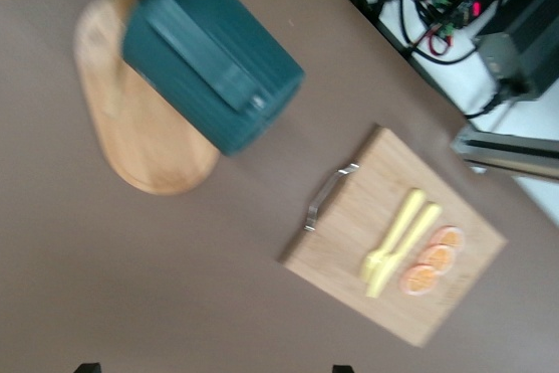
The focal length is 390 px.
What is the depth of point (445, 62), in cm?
54.7
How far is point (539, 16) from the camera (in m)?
0.497
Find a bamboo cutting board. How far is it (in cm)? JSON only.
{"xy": [325, 255], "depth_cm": 57.8}
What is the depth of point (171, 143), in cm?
47.0
